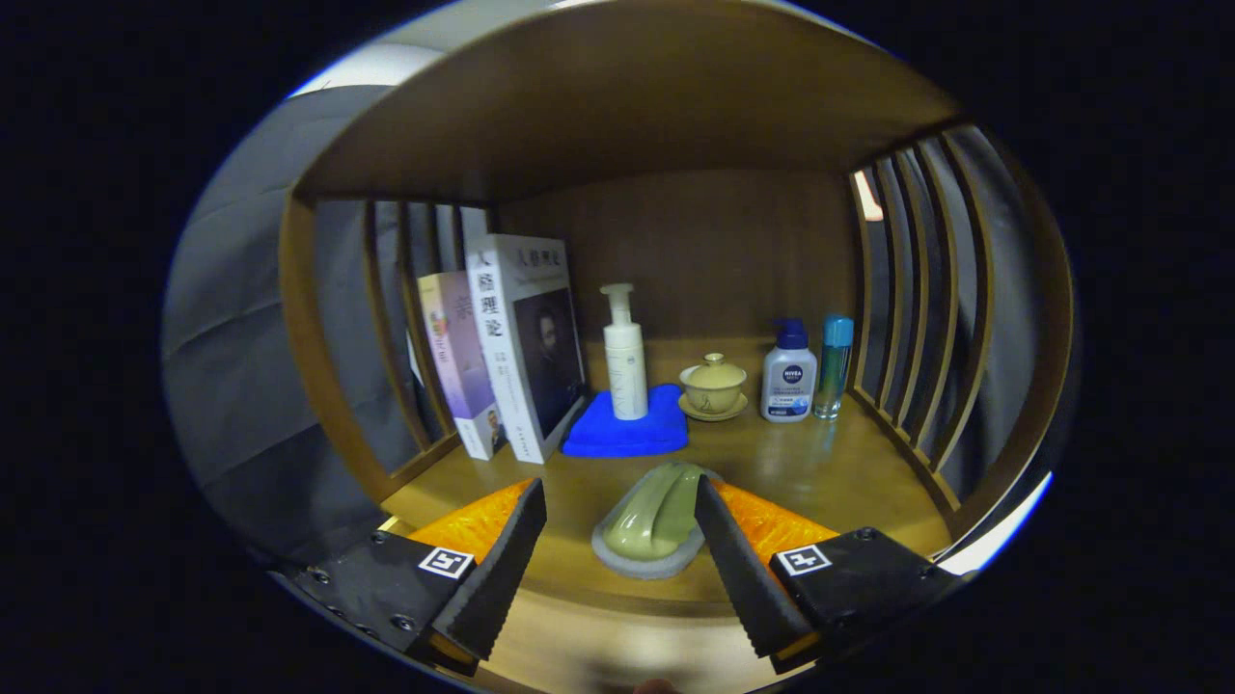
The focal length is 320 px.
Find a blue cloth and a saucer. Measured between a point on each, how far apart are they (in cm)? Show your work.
Blue cloth: at (602, 437), depth ≈ 32.8 cm
Saucer: at (730, 413), depth ≈ 35.9 cm
Difference across the image ≈ 15.2 cm
Depth difference = 35.9 - 32.8 = 3.1 cm
Total distance = √(difference across the image² + depth difference²) = √(15.2² + 3.1²) = 15.5 cm
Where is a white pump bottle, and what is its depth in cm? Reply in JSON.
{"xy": [623, 335], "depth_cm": 34.6}
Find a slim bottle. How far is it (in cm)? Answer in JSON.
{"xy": [837, 326], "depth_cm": 28.8}
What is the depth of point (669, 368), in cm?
45.3
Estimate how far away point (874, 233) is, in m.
0.260
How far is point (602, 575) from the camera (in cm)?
17.2
